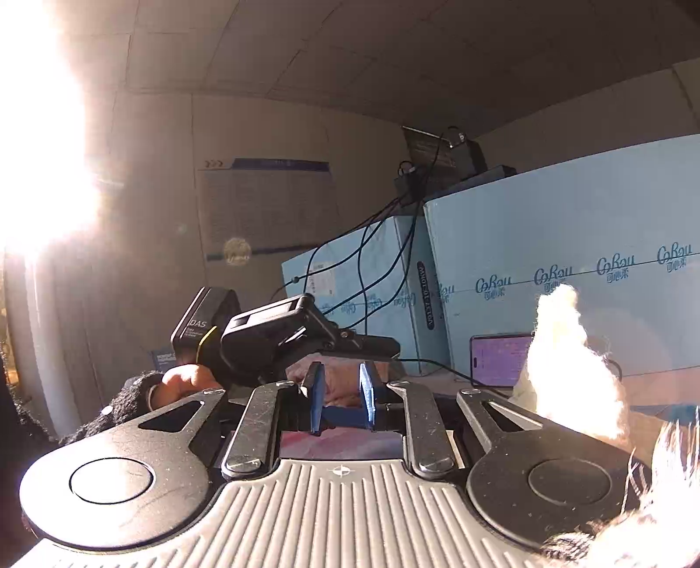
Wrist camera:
1. Which is the more distant of pixel (417, 67) and pixel (458, 367)?
pixel (417, 67)
2. What depth does the camera see pixel (440, 306) at (feet)? Leave out the unit.
1.8
3. How far off is pixel (380, 86) from pixel (569, 57) (feet)? Leave out the unit.
6.3
